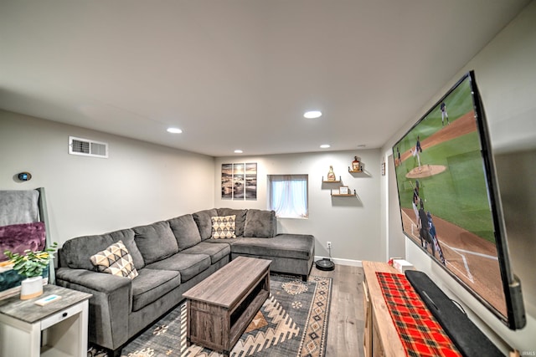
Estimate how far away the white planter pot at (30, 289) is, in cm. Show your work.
Endpoints: (31, 277), (31, 298)
True size: about 17.7 cm
Size in the image = 298 - 277 = 21 px
Focal length: about 200 px
Depth = focal length * true size / size in the image = 200 * 17.7 / 21 = 168.6 cm
